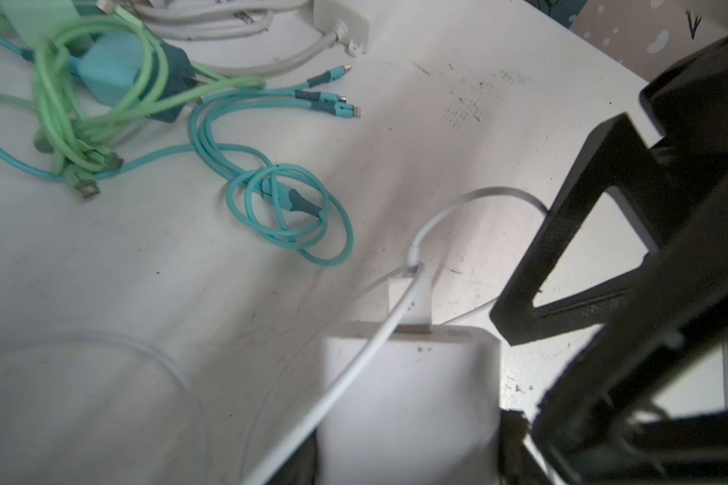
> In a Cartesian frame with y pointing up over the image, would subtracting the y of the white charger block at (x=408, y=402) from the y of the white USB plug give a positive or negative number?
positive
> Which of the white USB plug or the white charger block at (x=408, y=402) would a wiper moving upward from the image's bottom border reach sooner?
the white charger block
